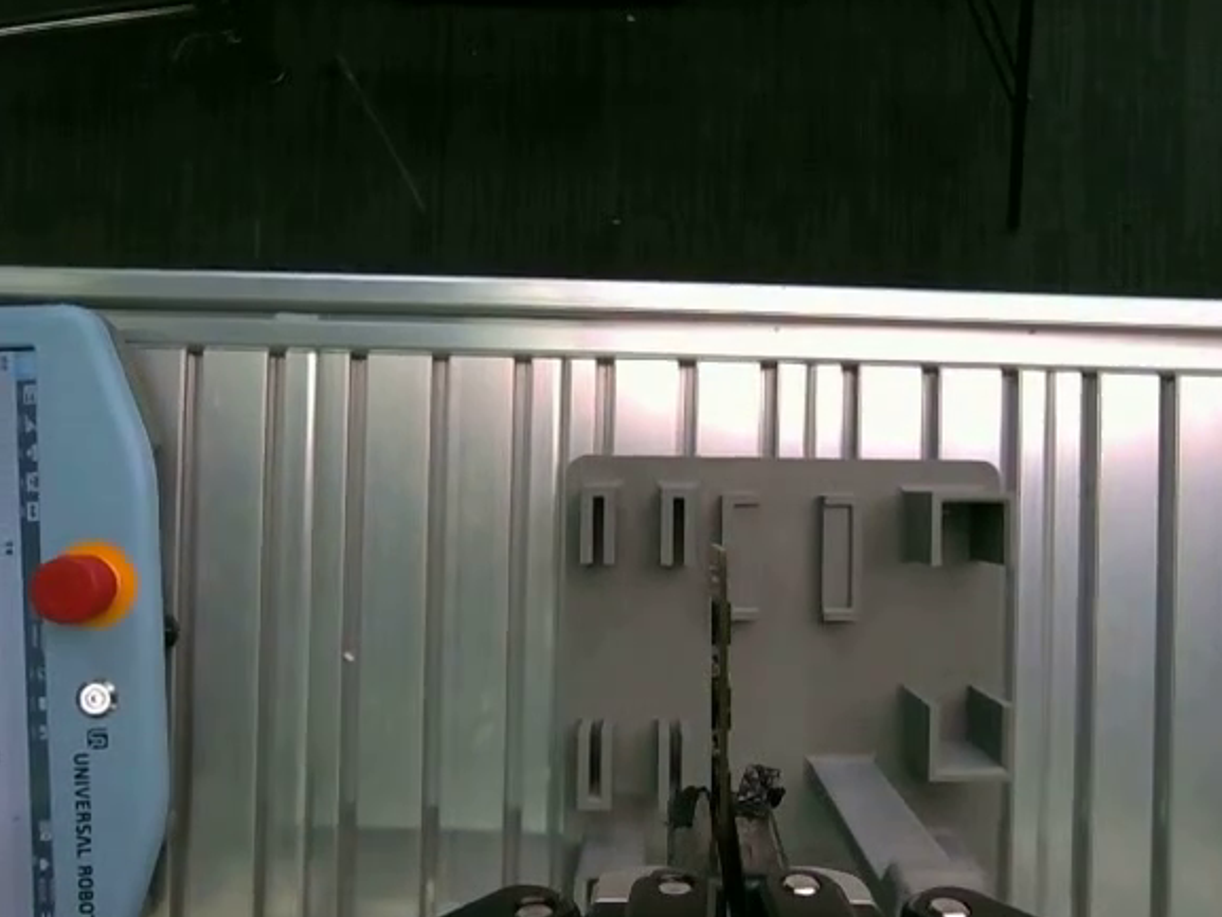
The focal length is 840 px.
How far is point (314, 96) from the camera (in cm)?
119.9
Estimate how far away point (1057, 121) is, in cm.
121.8
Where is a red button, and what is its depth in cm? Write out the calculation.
Pixel: (77, 583)
Endpoints: (74, 555), (74, 623)
Size in pixels = 623 - 555 = 68 px
Physical size ≈ 2.8 cm
Depth = focal length * physical size / size in pixels = 840 * 2.8 / 68 = 34.6 cm
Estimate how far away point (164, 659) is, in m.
0.37
